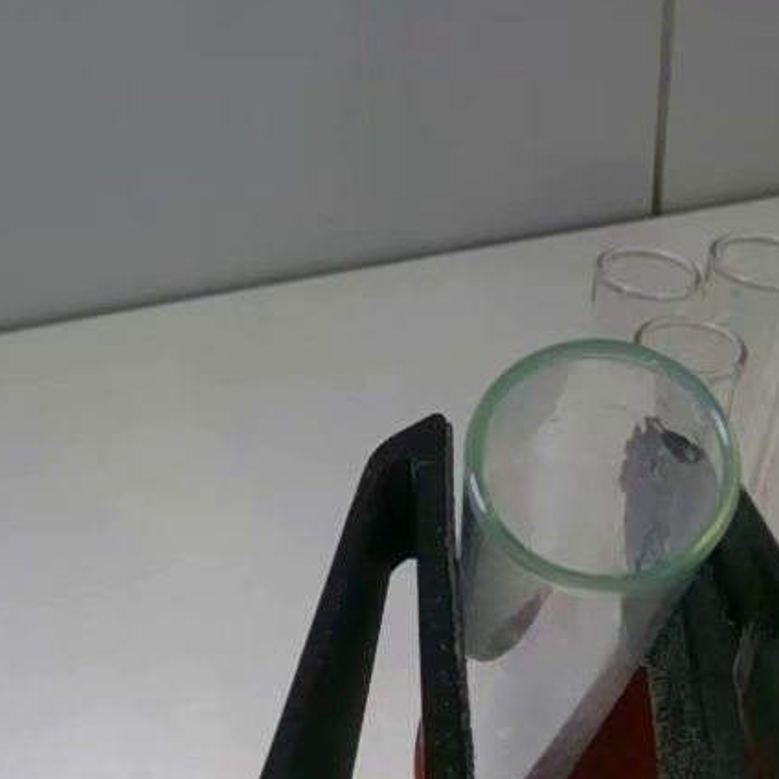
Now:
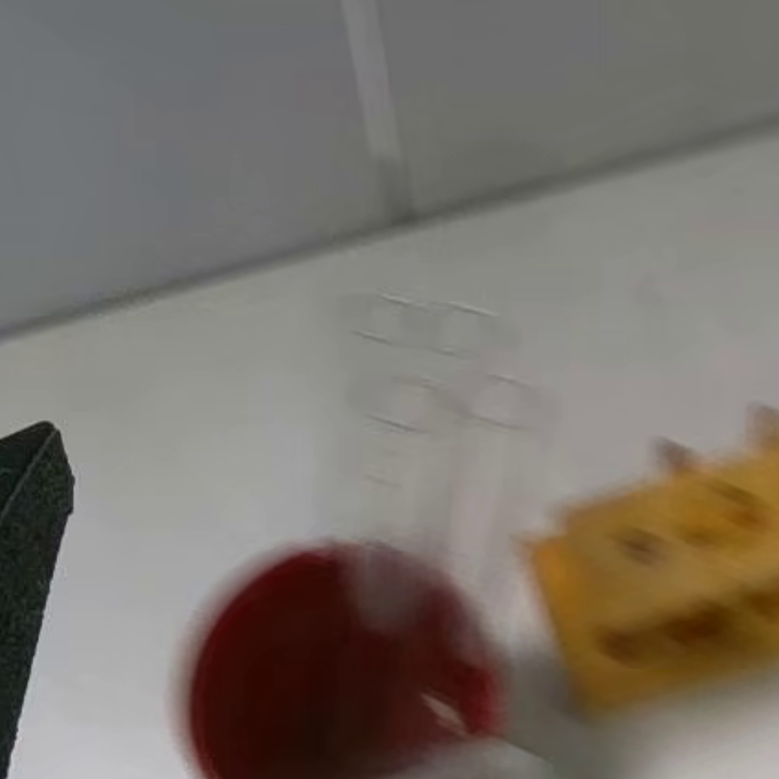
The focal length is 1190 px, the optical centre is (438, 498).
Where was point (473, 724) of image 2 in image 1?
out of view
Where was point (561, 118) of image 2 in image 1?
out of view
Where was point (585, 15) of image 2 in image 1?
out of view
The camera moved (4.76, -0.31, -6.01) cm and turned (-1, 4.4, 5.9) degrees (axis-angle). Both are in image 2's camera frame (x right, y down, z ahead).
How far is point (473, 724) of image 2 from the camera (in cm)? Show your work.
In image 1: out of view, so can't triangulate
Depth ≈ 30.5 cm
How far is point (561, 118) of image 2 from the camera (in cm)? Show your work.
In image 1: out of view, so can't triangulate
Depth ≈ 45.6 cm
